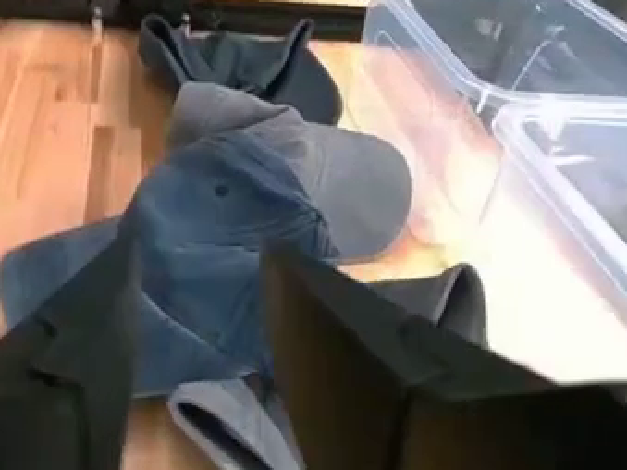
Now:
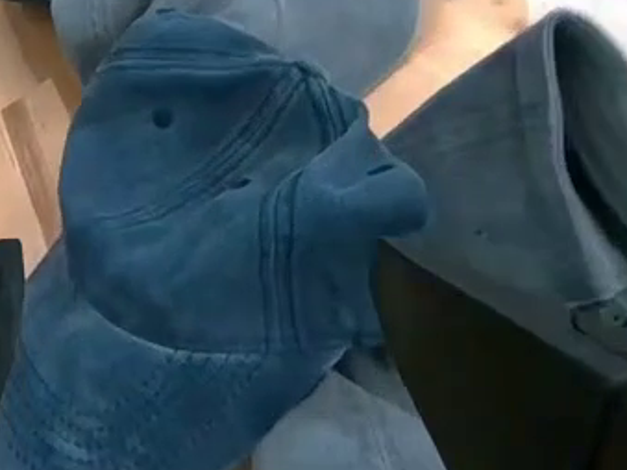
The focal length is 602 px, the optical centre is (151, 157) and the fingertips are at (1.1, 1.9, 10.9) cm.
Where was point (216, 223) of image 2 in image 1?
[231, 257]
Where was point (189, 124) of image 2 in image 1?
[234, 203]
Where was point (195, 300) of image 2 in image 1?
[192, 289]
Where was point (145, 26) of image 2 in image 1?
[245, 136]
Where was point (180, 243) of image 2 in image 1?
[202, 256]
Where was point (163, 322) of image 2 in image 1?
[168, 289]
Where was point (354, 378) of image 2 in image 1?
[249, 389]
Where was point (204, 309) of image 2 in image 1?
[195, 297]
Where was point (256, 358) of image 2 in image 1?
[204, 342]
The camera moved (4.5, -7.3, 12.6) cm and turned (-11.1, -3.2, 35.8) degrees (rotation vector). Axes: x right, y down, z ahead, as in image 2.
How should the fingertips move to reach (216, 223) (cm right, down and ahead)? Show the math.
Match in image 1: (231, 257)
Lens distortion: small
With the camera's turn undone = (231, 257) rotated by (11.1, 3.2, -35.8) degrees = (271, 71)
Shift in y = 71 - 223 = -152 px
Pixels from centre = 71 - 157 = -86 px
Depth = (focal length * move down - pixels from centre * move ahead) / shift = (602 * (-7.3) - (-86) * 12.6) / (-152) = (-4394.6 - (-1083.6)) / (-152) = -3311 / (-152) = 21.8 cm
Right of the camera = (x - centre x) * depth / focal length = (216 - 151) * 21.8 / 602 = 2.4 cm
Down from the camera = (y - centre y) * depth / focal length = (223 - 157) * 21.8 / 602 = 2.4 cm
From the fingertips = (right, down, depth) - fingertips = (2.4, 2.4, 21.8) - (1.1, 1.9, 10.9) = (1.3, 0.5, 10.9) cm
Between the fingers? no
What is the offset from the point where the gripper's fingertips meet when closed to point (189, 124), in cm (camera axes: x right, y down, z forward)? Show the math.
Match in image 1: (234, 203)
Lens distortion: small
With the camera's turn undone = (234, 203) rotated by (11.1, 3.2, -35.8) degrees = (243, 24)
Shift in y = 24 - 124 = -100 px
Pixels from centre = 24 - 157 = -133 px
Depth = (focal length * move down - pixels from centre * move ahead) / shift = (602 * (-7.3) - (-133) * 12.6) / (-100) = (-4394.6 - (-1675.8)) / (-100) = -2718.8 / (-100) = 27.2 cm
Right of the camera = (x - centre x) * depth / focal length = (189 - 151) * 27.2 / 602 = 1.7 cm
Down from the camera = (y - centre y) * depth / focal length = (124 - 157) * 27.2 / 602 = -1.5 cm
From the fingertips = (right, down, depth) - fingertips = (1.7, -1.5, 27.2) - (1.1, 1.9, 10.9) = (0.6, -3.4, 16.3) cm
Between the fingers? no
